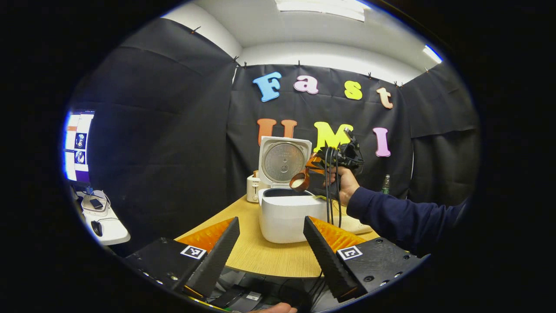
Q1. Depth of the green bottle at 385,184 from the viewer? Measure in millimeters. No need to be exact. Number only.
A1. 714

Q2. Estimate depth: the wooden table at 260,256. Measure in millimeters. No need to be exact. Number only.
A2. 288

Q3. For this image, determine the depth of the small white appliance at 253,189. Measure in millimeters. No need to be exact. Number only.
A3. 717

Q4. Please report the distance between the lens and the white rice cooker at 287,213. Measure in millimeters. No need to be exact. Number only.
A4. 334

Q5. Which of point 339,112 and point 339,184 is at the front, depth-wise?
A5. point 339,184

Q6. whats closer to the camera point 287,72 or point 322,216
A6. point 322,216

